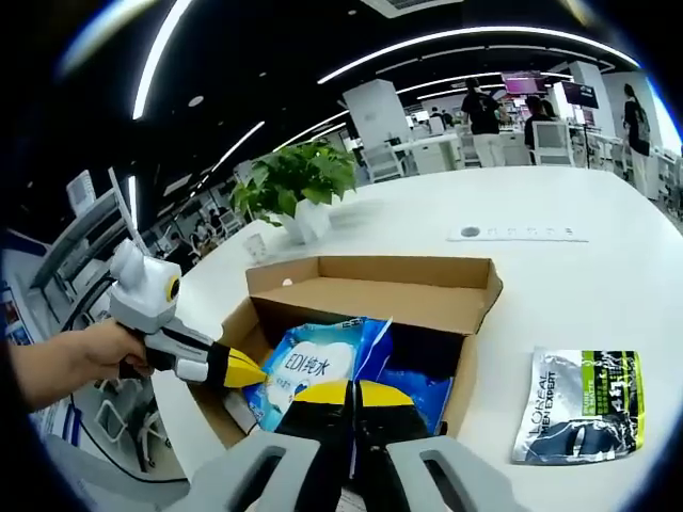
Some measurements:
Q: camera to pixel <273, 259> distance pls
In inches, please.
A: That's 26.5 in.
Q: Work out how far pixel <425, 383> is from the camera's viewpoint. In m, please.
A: Approximately 0.158 m.
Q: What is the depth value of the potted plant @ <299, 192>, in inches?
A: The potted plant @ <299, 192> sits about 21.9 in away.
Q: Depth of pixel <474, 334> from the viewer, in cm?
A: The camera is 12.9 cm from pixel <474, 334>.
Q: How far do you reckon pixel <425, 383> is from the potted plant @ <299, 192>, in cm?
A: It's about 53.6 cm.
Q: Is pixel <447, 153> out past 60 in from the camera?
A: Yes
